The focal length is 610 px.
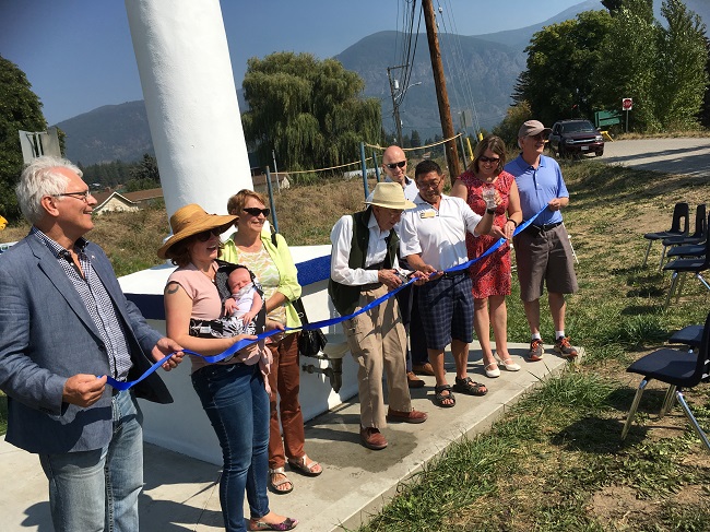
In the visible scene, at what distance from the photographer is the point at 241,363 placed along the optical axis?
2.96 meters

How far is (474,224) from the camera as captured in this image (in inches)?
188

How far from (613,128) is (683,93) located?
4372mm

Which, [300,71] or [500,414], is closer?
[500,414]

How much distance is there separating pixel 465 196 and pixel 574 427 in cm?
195

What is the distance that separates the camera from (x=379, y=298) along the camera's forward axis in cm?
411

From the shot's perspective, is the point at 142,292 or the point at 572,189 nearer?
the point at 142,292

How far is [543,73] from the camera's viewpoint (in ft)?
171

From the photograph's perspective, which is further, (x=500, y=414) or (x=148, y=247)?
(x=148, y=247)

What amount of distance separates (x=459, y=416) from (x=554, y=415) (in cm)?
70

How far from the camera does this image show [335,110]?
4078 cm

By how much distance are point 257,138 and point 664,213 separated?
30.7m

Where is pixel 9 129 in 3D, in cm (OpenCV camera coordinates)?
(-2124, -839, 3772)

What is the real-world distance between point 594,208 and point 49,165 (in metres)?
16.2

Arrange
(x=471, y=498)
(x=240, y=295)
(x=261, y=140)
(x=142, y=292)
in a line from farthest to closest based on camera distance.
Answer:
(x=261, y=140), (x=142, y=292), (x=471, y=498), (x=240, y=295)

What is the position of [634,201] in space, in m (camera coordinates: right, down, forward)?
(7.27, -1.68, 15.99)

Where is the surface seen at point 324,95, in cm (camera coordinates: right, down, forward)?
(-202, -1146, 4128)

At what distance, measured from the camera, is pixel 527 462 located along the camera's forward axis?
3.94 metres

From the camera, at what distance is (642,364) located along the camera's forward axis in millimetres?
3904

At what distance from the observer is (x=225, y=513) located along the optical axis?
3.01 meters

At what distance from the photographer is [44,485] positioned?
4273 mm

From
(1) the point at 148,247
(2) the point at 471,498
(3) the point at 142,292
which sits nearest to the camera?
(2) the point at 471,498

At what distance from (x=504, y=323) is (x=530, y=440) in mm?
1283
